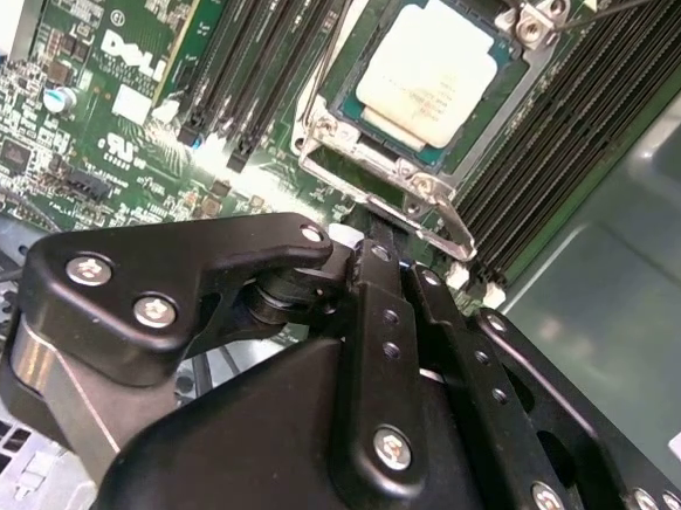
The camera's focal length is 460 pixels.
Does the gap between the lens and the spot at pixel [628, 174] exceed 0.15 m? True or false?
true
which one closer to camera, the spot at pixel [442, 121] or the spot at pixel [132, 243]? Reply in plain English.
Between the spot at pixel [442, 121] and the spot at pixel [132, 243], the one closer to the camera is the spot at pixel [132, 243].
What's the camera's distance to the spot at pixel [545, 330], in m? Reply in plain English.
The spot at pixel [545, 330] is at a depth of 0.193 m.
Is the gap between the camera and the spot at pixel [665, 169] smaller than 0.1 m? True or false?
false
which is deeper the spot at pixel [80, 390] or the spot at pixel [274, 248]
Reply in plain English.
Between the spot at pixel [80, 390] and the spot at pixel [274, 248], the one lying at greater depth is the spot at pixel [274, 248].
